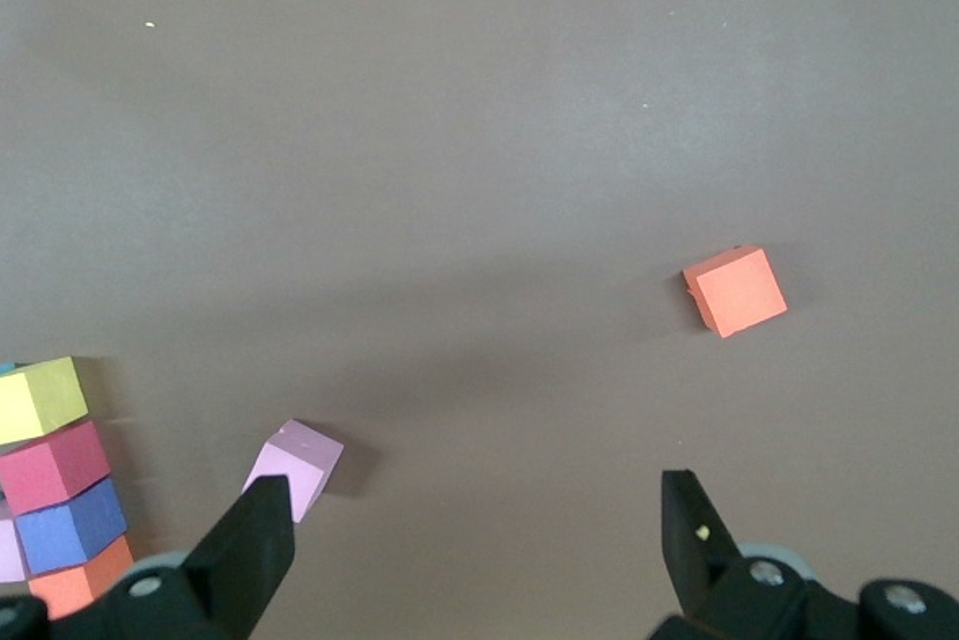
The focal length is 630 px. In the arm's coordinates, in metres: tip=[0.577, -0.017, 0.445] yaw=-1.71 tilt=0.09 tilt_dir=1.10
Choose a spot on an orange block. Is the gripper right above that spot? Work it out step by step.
Orange block: at (735, 290)
Where the gripper would land: (543, 272)
Error right in the picture ~ 0.167 m
Error up in the picture ~ -0.009 m
Picture right, in the arm's axes = (cos(yaw), sin(yaw)) = (cos(-1.71), sin(-1.71)) = (-0.139, -0.990)
Picture up, in the arm's axes = (-sin(yaw), cos(yaw)) = (0.990, -0.139)
Move = error right * picture right + error up * picture up = 0.167 * (-0.139, -0.990) + (-0.009) * (0.990, -0.139) = (-0.032, -0.164) m
New position = tip + move = (0.577, -0.017) + (-0.032, -0.164) = (0.545, -0.181) m
Length of the move = sqrt((-0.032)**2 + (-0.164)**2) = 0.167 m
Lined up (within 0.02 m)? 0.167 >= 0.02, so no
